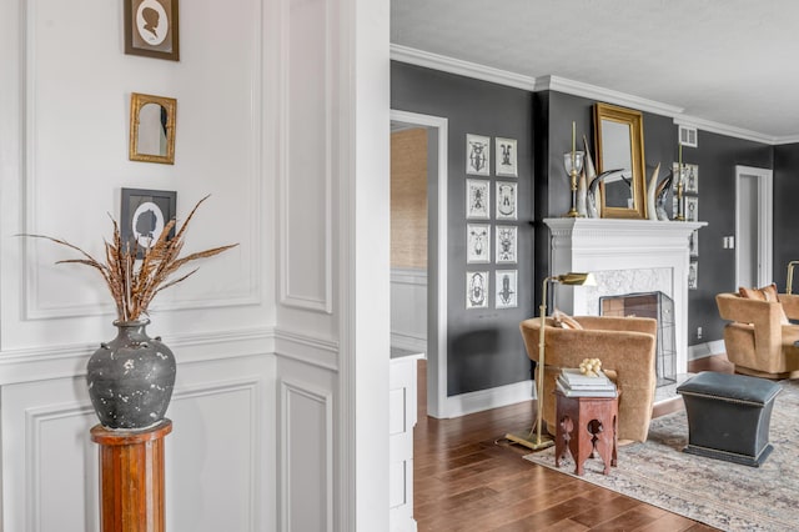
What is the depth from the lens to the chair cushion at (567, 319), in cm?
408.2
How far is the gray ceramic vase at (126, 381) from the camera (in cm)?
183.1
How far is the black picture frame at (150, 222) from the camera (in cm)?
219.1
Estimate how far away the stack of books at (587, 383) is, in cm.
350.2
